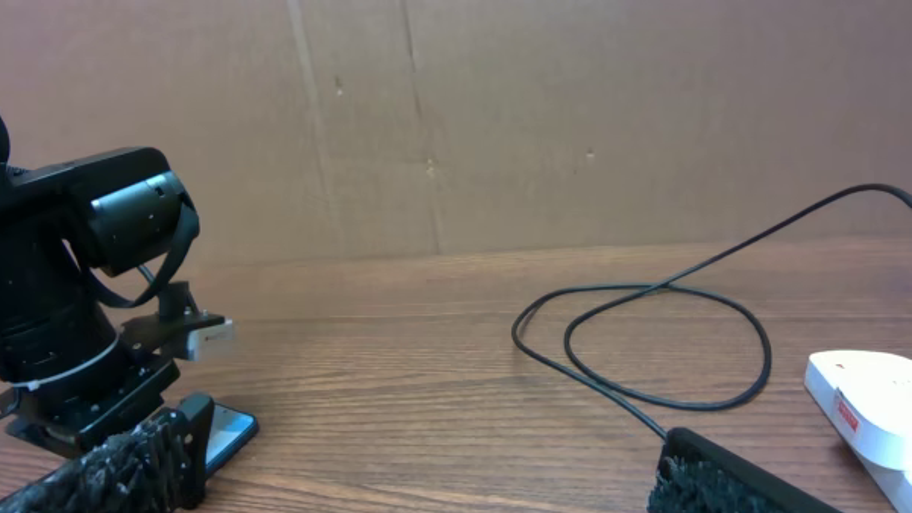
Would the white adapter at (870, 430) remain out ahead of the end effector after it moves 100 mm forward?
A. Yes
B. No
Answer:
A
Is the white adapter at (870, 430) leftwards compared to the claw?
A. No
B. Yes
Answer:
A
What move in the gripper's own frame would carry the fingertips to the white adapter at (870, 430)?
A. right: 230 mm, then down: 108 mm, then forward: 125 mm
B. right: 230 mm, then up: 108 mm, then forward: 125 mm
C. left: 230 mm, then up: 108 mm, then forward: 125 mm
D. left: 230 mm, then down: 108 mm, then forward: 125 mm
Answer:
A
